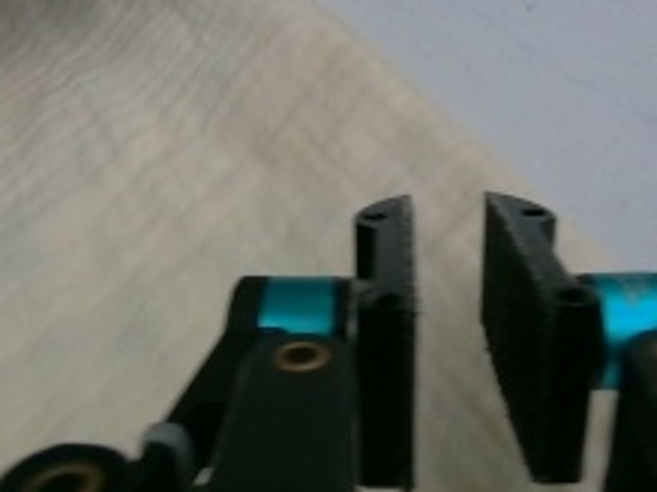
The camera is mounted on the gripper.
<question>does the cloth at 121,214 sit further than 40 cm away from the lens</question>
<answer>no</answer>
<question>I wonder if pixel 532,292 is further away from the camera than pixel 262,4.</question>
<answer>no</answer>
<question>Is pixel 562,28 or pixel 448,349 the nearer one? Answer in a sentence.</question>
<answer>Depth-wise, of pixel 562,28 and pixel 448,349, the nearer is pixel 448,349.</answer>
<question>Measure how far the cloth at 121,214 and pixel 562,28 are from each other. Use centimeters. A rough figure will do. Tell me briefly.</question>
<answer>Straight-line distance, the cloth at 121,214 to pixel 562,28: 14 cm.</answer>
